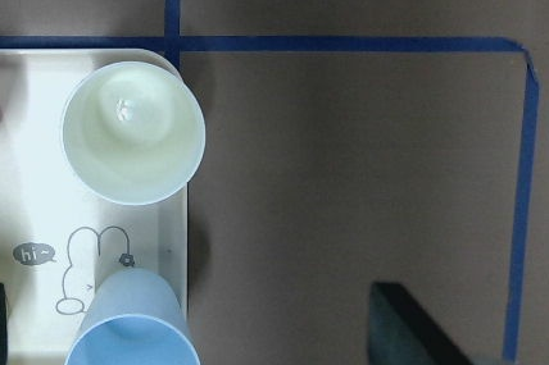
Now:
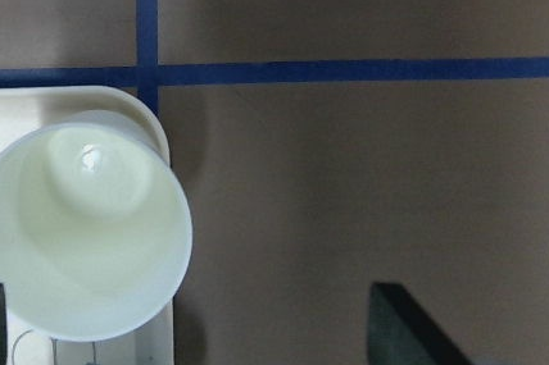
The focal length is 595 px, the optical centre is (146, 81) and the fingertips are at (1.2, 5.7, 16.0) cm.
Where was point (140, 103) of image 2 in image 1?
[166, 61]
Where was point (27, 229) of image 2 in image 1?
[90, 144]
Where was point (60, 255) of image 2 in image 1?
[110, 161]
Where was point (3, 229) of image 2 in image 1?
[77, 140]
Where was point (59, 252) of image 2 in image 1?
[110, 160]
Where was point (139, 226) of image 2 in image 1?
[164, 149]
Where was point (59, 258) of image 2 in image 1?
[110, 162]
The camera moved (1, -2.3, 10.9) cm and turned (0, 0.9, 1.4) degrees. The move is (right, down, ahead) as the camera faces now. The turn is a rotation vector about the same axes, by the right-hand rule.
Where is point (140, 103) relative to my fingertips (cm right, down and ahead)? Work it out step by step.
Same point in image 1: (166, 61)
Lens distortion: small
Corrected for the turn = (166, 61) rotated by (0, -0.9, -1.4) degrees = (156, 61)
Parallax in y = 61 − 103 = -42 px
Pixels from centre = 61 − 81 = -20 px
Depth = (focal length × move down − pixels from centre × move ahead) / parallax = (595 × (-2.3) − (-20) × 10.9) / (-42) = (-1368.5 − (-218)) / (-42) = -1150.5 / (-42) = 27.4 cm
Right of the camera = (x − centre x) × depth / focal length = (140 − 146) × 27.4 / 595 = -0.3 cm
Down from the camera = (y − centre y) × depth / focal length = (103 − 81) × 27.4 / 595 = 1.0 cm
Offset = (right, down, depth) − fingertips = (-0.3, 1.0, 27.4) − (1.2, 5.7, 16.0) = (-1.5, -4.7, 11.4) cm
Is that point where the fingertips would close? no
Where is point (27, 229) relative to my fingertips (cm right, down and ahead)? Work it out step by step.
Same point in image 1: (90, 144)
Lens distortion: small
Corrected for the turn = (90, 144) rotated by (0, -0.9, -1.4) degrees = (82, 146)
Parallax in y = 146 − 229 = -83 px
Pixels from centre = 146 − 81 = 65 px
Depth = (focal length × move down − pixels from centre × move ahead) / parallax = (595 × (-2.3) − 65 × 10.9) / (-83) = (-1368.5 − 708.5) / (-83) = -2077 / (-83) = 25.0 cm
Right of the camera = (x − centre x) × depth / focal length = (27 − 146) × 25.0 / 595 = -5.0 cm
Down from the camera = (y − centre y) × depth / focal length = (229 − 81) × 25.0 / 595 = 6.2 cm
Offset = (right, down, depth) − fingertips = (-5.0, 6.2, 25.0) − (1.2, 5.7, 16.0) = (-6.2, 0.5, 9.0) cm
Is that point where the fingertips would close? no
